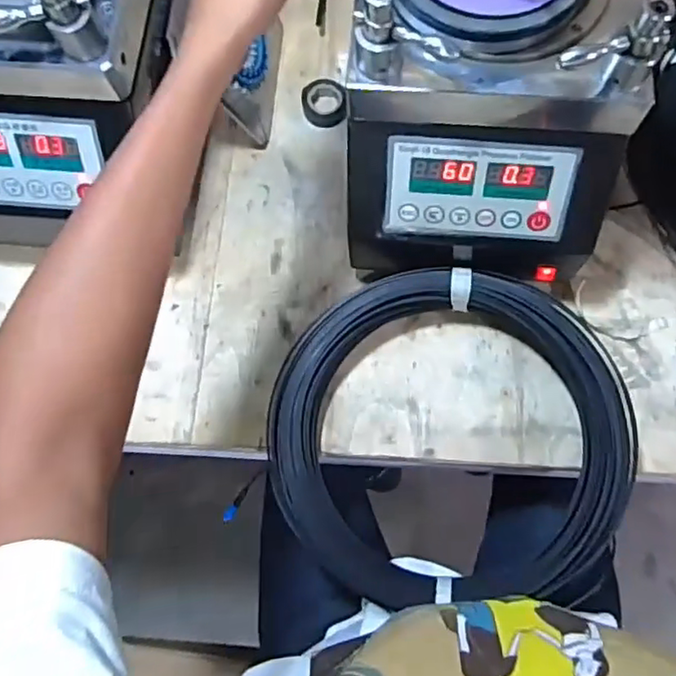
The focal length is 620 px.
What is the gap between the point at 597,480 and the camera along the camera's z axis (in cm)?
55.8

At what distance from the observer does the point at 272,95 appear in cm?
72.8

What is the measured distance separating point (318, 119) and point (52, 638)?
594 millimetres

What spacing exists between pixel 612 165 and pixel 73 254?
1.300 feet

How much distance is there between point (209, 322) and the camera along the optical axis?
0.658 metres

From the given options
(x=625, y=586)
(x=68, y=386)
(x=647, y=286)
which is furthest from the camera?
(x=625, y=586)

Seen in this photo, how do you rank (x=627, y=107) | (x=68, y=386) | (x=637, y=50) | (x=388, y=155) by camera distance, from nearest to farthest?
(x=68, y=386) → (x=637, y=50) → (x=627, y=107) → (x=388, y=155)

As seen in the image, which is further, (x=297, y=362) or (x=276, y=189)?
(x=276, y=189)

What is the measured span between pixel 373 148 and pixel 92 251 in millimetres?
256

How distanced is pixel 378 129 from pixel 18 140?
30.4cm

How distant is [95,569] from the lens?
275 mm

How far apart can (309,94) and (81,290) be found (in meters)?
0.458

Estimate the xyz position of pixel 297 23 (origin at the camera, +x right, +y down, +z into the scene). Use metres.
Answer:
(-0.049, -0.381, 0.743)

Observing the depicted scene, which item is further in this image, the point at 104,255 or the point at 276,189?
the point at 276,189

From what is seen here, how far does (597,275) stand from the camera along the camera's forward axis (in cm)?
64.4

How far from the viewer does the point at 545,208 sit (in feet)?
1.690

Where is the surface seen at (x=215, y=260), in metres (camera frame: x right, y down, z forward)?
(-0.131, -0.084, 0.675)

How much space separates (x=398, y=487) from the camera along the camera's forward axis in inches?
51.23

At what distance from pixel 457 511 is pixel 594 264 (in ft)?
2.417

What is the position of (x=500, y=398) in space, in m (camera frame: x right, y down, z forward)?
(0.162, 0.060, 0.617)

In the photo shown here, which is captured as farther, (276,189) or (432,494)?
(432,494)

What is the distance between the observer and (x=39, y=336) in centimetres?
31.4

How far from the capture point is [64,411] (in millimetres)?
313
